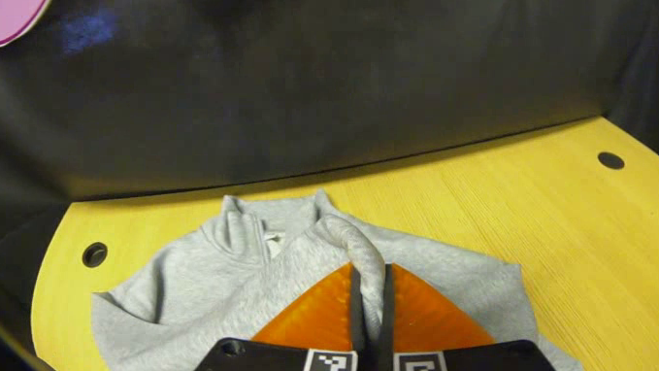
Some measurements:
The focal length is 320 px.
- Give a pixel on the garment, and its distance along the optical axis in mm. Answer "n/a" if you can't see it.
- (214, 287), 302 mm
- What's the distance from my viewpoint to the spot at pixel (158, 142)?
- about 357 mm
